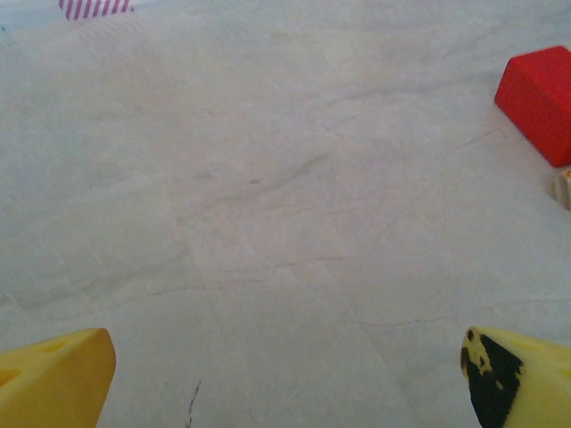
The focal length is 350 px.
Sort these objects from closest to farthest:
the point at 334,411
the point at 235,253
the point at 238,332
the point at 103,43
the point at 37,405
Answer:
the point at 37,405, the point at 334,411, the point at 238,332, the point at 235,253, the point at 103,43

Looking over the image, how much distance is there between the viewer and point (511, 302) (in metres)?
0.14

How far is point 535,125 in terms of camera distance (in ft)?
0.61

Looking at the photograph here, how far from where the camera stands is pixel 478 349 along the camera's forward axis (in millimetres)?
86

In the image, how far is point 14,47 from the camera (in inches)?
14.81

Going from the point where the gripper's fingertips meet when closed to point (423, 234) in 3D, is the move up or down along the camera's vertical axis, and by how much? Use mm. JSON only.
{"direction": "up", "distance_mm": 26}

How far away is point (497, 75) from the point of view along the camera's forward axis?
0.747 feet

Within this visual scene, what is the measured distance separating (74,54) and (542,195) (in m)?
0.40

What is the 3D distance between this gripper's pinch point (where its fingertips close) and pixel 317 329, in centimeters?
6.2

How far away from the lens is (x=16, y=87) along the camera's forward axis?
0.32 metres

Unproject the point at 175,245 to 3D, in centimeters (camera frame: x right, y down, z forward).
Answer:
(-5.7, 1.6, 18.9)

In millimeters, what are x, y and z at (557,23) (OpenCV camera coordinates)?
(197, -137, 249)

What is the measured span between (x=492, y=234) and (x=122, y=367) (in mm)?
179

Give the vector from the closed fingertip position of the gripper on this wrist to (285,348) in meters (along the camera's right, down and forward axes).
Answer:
(0.000, 0.021, 0.056)

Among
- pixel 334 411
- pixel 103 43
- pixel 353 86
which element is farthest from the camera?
pixel 103 43

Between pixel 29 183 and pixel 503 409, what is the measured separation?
283 mm

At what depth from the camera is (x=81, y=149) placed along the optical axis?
0.824ft

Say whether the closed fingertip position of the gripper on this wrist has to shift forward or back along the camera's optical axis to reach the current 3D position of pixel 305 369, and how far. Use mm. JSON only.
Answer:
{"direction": "forward", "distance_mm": 49}

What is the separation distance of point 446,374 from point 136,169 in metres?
0.21

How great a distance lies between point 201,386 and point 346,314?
68 millimetres

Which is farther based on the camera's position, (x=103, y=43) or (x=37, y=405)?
(x=103, y=43)

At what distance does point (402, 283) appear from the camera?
15.7 centimetres

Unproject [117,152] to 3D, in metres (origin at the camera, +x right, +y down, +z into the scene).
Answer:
(-0.114, -0.044, 0.243)

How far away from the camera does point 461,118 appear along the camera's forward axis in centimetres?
21.0

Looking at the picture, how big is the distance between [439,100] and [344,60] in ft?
0.26

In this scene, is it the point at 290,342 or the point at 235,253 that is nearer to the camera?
the point at 290,342
